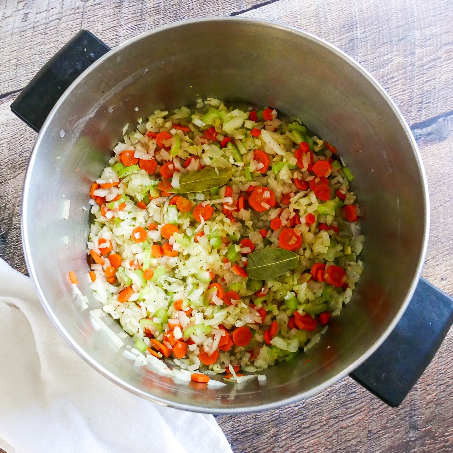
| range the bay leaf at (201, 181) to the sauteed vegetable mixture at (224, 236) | 47 mm. |
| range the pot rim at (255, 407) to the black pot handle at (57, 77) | 261 mm. |
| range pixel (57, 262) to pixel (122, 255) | 55 mm. |
